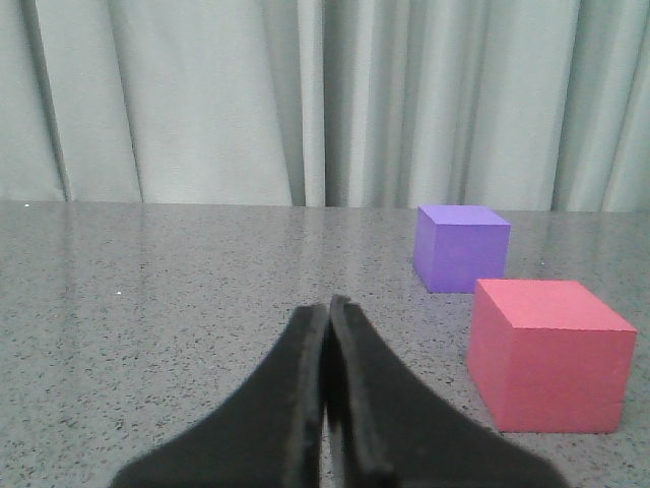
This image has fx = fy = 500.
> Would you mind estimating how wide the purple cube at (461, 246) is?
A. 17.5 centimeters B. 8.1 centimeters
B. 8.1 centimeters
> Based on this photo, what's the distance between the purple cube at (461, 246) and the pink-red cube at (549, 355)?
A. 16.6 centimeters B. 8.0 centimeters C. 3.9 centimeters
A. 16.6 centimeters
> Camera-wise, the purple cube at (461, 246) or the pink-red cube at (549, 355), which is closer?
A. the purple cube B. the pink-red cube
B. the pink-red cube
